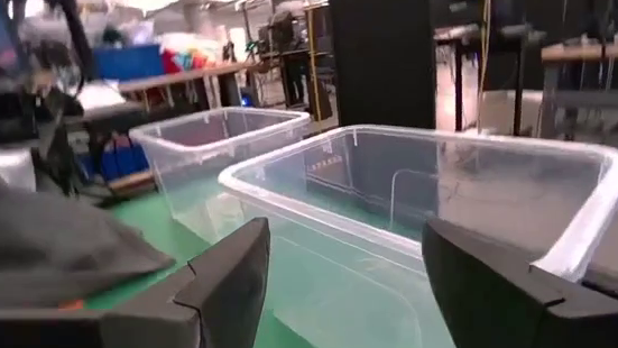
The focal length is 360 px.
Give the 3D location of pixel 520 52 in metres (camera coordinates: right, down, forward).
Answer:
(1.541, -0.885, 2.597)

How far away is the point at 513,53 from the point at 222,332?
10.668 ft

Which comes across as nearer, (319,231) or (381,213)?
(319,231)

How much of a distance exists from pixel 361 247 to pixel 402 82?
1.95 m

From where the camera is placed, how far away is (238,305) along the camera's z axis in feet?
0.25

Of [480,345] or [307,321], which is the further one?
[307,321]

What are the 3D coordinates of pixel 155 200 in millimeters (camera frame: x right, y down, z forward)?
(-314, 54, 747)

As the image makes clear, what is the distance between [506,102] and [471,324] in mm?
3450

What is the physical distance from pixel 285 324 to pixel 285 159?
159 millimetres

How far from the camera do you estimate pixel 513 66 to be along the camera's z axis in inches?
111.41

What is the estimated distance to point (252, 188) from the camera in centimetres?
27.9

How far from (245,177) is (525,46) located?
287.5 cm

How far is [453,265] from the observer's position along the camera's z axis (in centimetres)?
8.6

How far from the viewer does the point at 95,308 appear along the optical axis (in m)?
0.42

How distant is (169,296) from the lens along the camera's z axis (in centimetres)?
6.1

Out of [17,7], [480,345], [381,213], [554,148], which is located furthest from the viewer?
[17,7]

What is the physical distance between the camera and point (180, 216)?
60.6cm

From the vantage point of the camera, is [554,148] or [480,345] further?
[554,148]

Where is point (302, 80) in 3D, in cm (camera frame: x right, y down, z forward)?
(-9.3, -130.0, 504.3)

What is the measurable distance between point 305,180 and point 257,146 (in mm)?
109

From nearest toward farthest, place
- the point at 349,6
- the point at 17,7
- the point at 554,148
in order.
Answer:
the point at 554,148, the point at 17,7, the point at 349,6

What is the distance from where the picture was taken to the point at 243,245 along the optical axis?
85 millimetres

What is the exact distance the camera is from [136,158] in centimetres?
151.6
